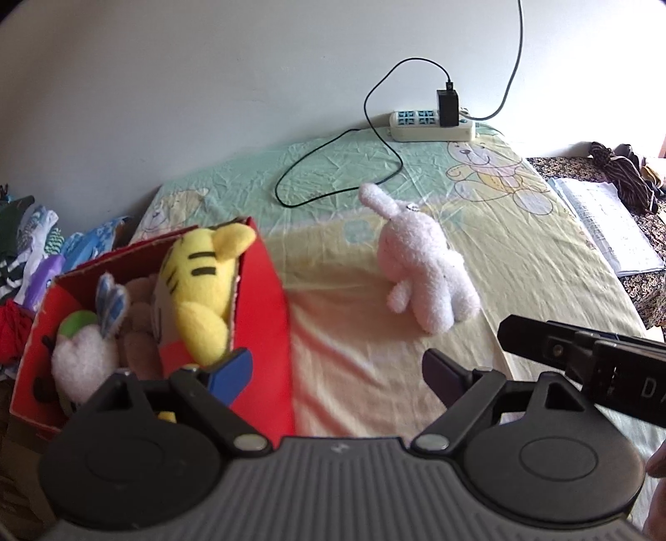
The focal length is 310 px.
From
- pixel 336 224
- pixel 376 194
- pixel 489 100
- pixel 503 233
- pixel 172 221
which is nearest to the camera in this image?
pixel 376 194

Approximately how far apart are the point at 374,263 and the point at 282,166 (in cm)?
30.8

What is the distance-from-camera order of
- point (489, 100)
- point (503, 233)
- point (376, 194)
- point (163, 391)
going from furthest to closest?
point (489, 100)
point (503, 233)
point (376, 194)
point (163, 391)

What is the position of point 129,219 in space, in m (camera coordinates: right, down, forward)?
(-0.517, -0.139, 0.612)

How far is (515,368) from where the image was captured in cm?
25.5

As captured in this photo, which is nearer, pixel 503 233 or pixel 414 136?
pixel 503 233

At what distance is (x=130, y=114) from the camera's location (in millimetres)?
484

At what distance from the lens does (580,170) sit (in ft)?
2.04

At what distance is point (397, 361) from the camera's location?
0.28 m

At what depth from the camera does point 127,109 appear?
47.3 cm

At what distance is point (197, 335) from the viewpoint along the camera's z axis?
16.2 cm

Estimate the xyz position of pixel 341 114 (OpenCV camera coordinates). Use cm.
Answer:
(-0.2, -33.3, 57.7)

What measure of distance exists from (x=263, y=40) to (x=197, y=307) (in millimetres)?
529

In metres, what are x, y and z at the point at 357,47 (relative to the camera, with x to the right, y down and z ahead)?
(0.027, -0.432, 0.469)

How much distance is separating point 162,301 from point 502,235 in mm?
380

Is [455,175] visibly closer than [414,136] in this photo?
Yes

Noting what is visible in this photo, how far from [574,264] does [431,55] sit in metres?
0.47

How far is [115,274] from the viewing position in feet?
0.89

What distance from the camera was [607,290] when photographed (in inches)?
10.99

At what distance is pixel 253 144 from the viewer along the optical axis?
60.2cm

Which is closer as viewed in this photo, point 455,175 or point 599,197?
point 455,175

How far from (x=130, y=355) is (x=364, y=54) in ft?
1.97

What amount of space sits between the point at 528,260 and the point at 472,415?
33.1cm
